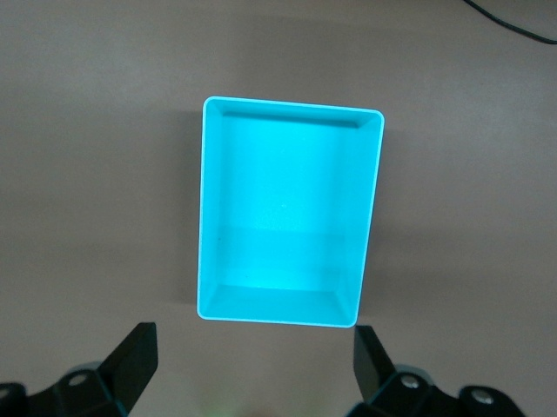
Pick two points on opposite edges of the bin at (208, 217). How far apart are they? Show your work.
True size ≈ 23.8 cm
Opposite edges: (200, 207), (371, 219)
Size in pixels = √((371 − 200)² + (219 − 207)²) = 171 px
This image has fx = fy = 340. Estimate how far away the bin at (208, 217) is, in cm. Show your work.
Distance from the camera = focal length × true size / size in pixels = 340 × 23.8 / 171 = 47.3 cm
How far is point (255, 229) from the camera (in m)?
0.58
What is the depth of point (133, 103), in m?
0.54
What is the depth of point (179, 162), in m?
0.55
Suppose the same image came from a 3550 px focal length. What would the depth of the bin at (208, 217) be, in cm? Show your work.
Distance from the camera = focal length × true size / size in pixels = 3550 × 23.8 / 171 = 494.1 cm
